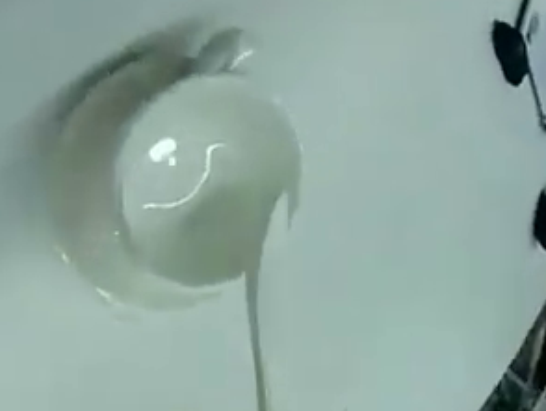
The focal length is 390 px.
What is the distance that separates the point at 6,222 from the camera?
0.178 meters

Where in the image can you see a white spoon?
[259, 344]

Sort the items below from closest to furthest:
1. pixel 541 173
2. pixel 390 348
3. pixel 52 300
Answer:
pixel 52 300, pixel 390 348, pixel 541 173

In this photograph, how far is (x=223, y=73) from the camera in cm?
16.2

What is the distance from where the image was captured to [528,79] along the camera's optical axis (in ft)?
1.795

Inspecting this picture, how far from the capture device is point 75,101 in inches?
7.49

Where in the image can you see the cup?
(203,186)

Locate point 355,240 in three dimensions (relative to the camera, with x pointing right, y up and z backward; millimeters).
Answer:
(75, -31, -352)

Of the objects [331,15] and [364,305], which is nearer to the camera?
[331,15]

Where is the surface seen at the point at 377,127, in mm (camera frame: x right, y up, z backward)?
(93, 71, -337)

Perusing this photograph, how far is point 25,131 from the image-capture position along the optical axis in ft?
0.579

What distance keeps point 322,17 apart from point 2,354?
320 millimetres

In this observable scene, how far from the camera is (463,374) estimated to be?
0.656 meters

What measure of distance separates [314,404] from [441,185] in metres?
0.284

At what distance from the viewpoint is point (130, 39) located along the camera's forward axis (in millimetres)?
201

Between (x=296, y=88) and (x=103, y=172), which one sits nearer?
(x=103, y=172)

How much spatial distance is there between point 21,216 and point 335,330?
0.294m

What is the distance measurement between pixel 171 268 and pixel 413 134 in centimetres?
28.8

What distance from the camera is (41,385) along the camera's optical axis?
202 millimetres
